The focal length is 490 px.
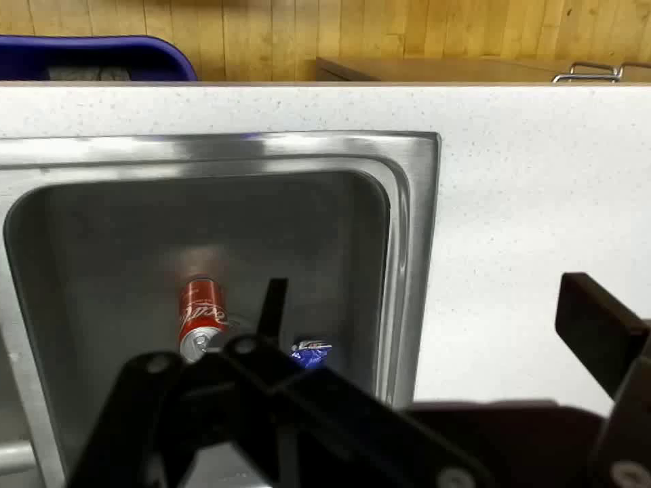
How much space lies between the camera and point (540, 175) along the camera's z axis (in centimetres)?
53.8

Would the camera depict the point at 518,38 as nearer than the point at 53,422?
No

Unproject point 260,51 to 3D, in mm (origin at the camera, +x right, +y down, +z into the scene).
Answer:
(-164, -483, 1235)

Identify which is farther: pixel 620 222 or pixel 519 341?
pixel 519 341

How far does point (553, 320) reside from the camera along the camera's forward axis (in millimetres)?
637

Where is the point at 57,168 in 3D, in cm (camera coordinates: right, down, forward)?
(-22.4, -6.3, 41.6)

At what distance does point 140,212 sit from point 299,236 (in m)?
0.193

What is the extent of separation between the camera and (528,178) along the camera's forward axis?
0.535m

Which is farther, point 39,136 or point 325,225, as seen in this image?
point 325,225

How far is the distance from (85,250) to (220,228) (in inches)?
6.07

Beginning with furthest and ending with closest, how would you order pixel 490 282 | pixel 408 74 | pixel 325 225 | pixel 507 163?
pixel 408 74 > pixel 325 225 > pixel 490 282 > pixel 507 163

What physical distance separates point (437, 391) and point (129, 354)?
1.320ft

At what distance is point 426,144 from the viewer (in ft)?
1.588

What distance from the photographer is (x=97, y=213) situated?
0.559 meters

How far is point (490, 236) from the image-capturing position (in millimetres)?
557

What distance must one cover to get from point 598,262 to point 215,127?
489 millimetres

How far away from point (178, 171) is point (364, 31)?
0.995m

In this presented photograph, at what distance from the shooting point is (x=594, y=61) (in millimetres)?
1470

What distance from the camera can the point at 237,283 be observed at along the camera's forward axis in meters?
0.646

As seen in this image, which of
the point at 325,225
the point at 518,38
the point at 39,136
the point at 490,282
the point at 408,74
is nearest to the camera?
the point at 39,136

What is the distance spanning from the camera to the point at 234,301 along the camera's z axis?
657mm

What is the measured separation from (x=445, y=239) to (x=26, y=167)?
15.97 inches

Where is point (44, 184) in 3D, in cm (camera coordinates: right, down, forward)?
(-23.7, -5.0, 42.0)
